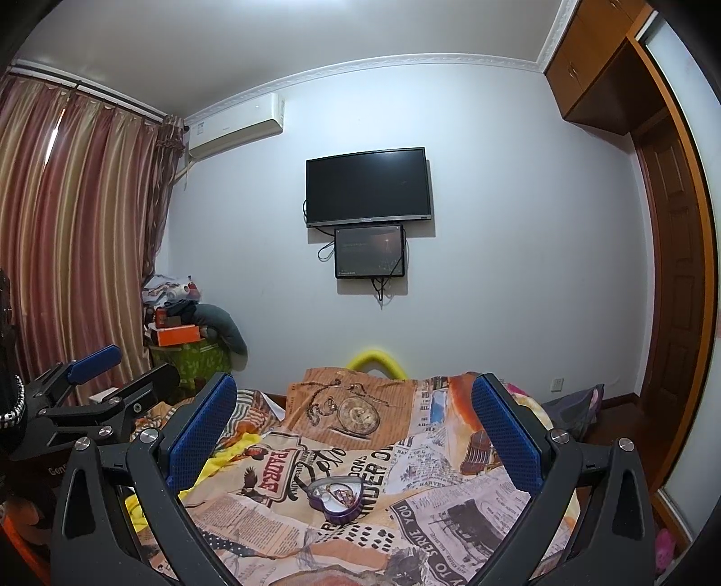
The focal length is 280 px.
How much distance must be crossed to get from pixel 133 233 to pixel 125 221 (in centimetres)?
11.2

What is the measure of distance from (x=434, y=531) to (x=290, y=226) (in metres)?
1.72

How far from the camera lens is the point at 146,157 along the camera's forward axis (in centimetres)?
157.1

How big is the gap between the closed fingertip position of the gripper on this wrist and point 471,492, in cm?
43.5

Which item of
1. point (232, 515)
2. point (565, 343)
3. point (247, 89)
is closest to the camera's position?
point (232, 515)

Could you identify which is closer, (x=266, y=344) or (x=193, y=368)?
(x=193, y=368)

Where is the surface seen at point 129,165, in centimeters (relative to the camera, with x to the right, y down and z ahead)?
(-165.0, -98.3, 139.0)

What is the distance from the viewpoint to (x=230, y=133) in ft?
5.40

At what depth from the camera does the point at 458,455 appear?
525mm

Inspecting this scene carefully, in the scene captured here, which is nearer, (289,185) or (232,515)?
(232,515)

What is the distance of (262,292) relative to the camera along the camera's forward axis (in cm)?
179.9

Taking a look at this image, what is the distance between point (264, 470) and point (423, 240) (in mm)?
1394

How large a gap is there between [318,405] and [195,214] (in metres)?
1.90

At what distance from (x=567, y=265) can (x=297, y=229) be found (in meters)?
1.72

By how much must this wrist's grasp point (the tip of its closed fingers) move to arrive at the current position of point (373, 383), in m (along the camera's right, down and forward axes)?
(0.076, 0.265, 0.820)

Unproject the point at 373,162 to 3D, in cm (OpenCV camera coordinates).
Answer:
(12.8, -79.6, 149.3)

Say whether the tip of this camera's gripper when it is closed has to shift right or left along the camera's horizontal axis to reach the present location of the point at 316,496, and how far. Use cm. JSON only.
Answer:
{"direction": "left", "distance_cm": 6.2}

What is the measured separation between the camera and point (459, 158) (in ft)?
4.71

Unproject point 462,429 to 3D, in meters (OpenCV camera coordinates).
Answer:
(0.299, 0.355, 0.652)

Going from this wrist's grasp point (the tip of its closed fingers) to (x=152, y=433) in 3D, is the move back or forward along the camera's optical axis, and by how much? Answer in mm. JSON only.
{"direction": "back", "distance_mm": 57}

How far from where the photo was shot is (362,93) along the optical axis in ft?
5.03

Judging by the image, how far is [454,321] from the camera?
1522 mm

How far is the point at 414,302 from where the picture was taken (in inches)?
61.90

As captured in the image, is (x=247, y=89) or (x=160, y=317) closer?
(x=160, y=317)

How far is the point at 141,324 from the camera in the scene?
1510mm

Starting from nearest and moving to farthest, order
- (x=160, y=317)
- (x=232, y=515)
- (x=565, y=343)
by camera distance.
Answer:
(x=232, y=515) → (x=565, y=343) → (x=160, y=317)

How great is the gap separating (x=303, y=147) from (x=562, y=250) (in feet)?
5.89
